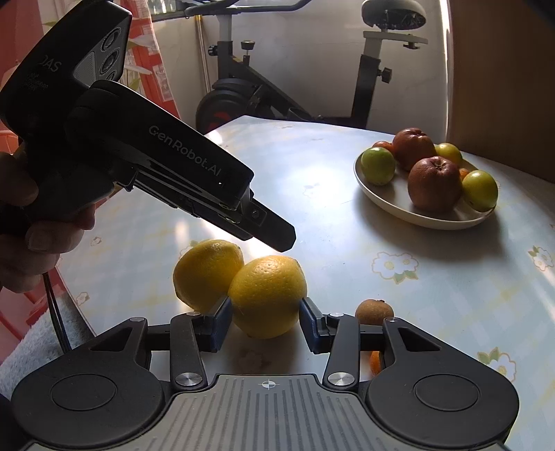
Which one's further back, the surface at [361, 259] or the surface at [133, 356]?
Answer: The surface at [361, 259]
Does the camera see the surface at [322, 229] from a shorter distance than the surface at [369, 95]?
Answer: Yes
which one is more distant the surface at [227, 193] or the surface at [102, 230]
Answer: The surface at [102, 230]
Tell me the distance from the viewpoint to the surface at [337, 318]. Round it.
Answer: 4 inches
distance the surface at [102, 230] and the surface at [337, 318]
Round it.
Answer: 15 inches
